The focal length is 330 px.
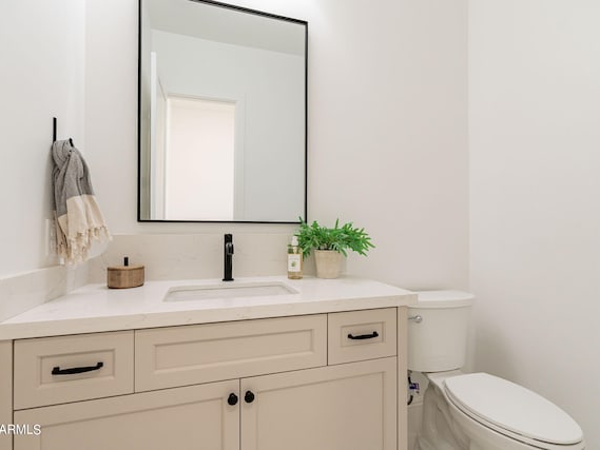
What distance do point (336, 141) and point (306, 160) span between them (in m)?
0.21

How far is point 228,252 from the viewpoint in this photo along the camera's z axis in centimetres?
142

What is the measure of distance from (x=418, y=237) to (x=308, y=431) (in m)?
1.19

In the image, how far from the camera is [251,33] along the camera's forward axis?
5.18 ft

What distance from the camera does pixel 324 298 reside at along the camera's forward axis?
1.10 meters

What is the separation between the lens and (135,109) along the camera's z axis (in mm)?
1418

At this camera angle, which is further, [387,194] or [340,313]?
[387,194]

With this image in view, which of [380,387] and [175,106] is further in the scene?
[175,106]

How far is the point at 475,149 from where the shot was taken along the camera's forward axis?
193 cm

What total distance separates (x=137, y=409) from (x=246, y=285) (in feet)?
2.00

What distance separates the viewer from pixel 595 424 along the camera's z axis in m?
1.30

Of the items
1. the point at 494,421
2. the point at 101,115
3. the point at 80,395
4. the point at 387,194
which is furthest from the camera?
the point at 387,194

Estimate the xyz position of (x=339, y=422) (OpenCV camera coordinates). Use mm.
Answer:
(132, 664, 1100)

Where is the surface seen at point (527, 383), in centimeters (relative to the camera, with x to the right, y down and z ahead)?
(111, 77, 158)

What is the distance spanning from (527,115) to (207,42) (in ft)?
5.21

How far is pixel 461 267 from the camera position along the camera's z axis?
1.95 metres

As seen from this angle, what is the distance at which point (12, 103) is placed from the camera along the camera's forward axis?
0.86 meters

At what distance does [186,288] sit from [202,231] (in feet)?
0.93

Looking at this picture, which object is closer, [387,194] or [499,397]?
[499,397]

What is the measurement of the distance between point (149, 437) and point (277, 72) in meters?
1.55

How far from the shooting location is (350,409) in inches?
44.0

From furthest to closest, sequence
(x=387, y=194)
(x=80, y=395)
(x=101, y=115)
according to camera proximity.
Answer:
1. (x=387, y=194)
2. (x=101, y=115)
3. (x=80, y=395)

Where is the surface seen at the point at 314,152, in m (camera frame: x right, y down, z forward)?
(0.08, -0.37, 1.68)
